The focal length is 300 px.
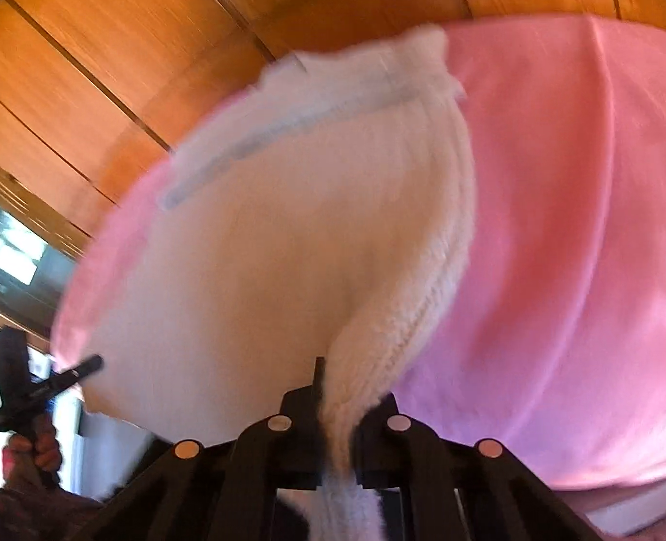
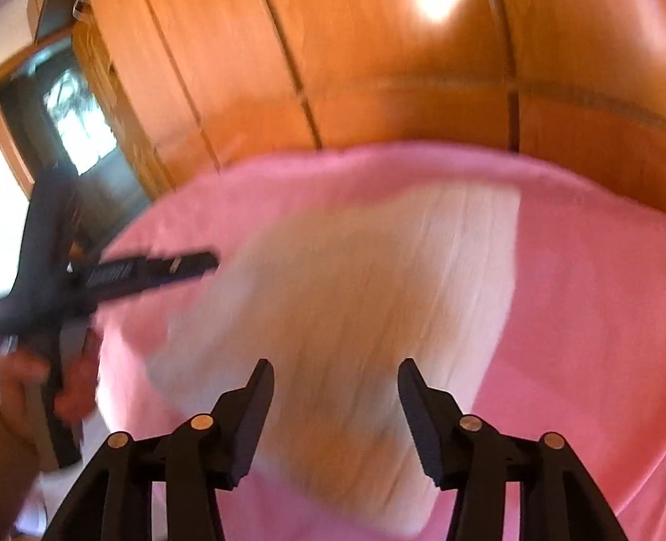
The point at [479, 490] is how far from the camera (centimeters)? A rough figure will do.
About 5 cm from the camera.

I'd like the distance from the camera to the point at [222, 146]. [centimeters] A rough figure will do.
The camera is 65 cm from the point at [222, 146].

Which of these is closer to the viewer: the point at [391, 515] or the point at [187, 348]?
The point at [391, 515] is the nearer one.

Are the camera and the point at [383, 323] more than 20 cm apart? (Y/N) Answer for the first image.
N

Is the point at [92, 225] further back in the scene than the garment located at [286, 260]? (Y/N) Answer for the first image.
Y

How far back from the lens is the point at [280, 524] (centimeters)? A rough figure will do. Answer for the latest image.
13 cm or so.

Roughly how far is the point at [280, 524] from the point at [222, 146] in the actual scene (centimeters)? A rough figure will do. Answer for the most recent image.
I get 73 cm.

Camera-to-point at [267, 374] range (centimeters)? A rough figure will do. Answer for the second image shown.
Looks like 11 cm.

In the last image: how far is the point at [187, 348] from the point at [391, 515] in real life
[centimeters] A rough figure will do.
Roughly 23 cm in a straight line.

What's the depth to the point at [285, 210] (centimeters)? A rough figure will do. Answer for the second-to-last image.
It's roughly 20 cm from the lens.

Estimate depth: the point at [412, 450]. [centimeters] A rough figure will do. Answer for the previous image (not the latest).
I'd estimate 6 cm.

